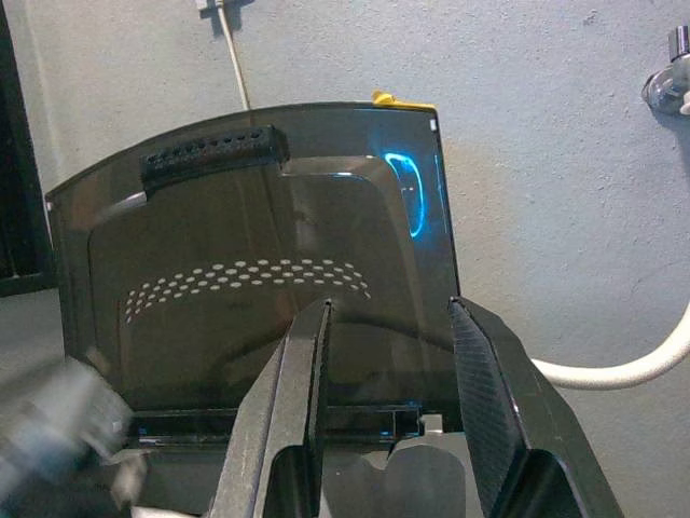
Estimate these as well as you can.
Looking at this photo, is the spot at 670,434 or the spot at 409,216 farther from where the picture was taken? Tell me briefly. I think the spot at 670,434.
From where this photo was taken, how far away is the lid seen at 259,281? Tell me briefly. About 42.9 centimeters from the camera.
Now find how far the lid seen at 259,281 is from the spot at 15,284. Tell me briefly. Somewhere around 43.9 centimeters.
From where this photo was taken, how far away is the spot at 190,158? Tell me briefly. Somewhere near 43.4 centimeters.
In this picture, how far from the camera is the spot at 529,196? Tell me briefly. It's roughly 53.1 centimeters from the lens.
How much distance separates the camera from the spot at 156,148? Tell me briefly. Looks like 44.5 centimeters.
